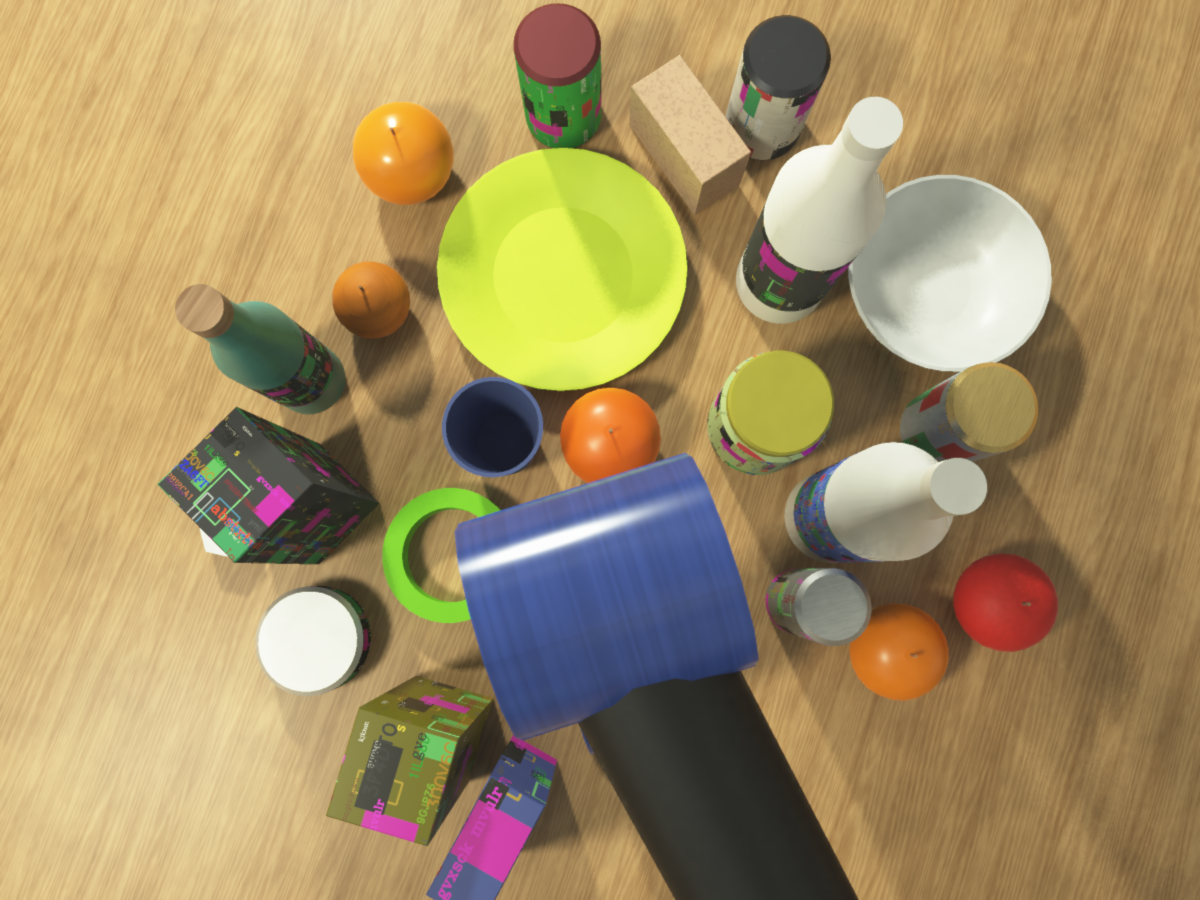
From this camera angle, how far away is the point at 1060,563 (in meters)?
0.82

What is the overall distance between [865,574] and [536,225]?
40.2 centimetres

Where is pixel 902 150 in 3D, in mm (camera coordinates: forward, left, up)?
(863, -262, 259)

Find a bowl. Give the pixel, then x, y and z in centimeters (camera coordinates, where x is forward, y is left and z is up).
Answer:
(952, 274), at (84.5, -29.9, 14.9)

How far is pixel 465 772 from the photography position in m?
0.74

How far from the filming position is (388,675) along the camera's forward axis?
31.94 inches

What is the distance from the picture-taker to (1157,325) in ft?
2.77

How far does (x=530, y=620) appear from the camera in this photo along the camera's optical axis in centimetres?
32.8

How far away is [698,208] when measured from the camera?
33.19 inches

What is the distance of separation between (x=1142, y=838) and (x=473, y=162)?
78.0cm

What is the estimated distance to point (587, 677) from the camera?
1.090ft

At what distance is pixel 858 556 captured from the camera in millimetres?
674

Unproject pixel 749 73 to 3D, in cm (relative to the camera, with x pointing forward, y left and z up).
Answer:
(74.6, -11.2, 28.2)

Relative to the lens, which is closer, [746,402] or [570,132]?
[746,402]

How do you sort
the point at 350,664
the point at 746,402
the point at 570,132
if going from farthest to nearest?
the point at 570,132 > the point at 350,664 > the point at 746,402

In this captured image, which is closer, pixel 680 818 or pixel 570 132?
pixel 680 818

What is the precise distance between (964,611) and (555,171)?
0.49 metres

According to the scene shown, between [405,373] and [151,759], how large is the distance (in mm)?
373
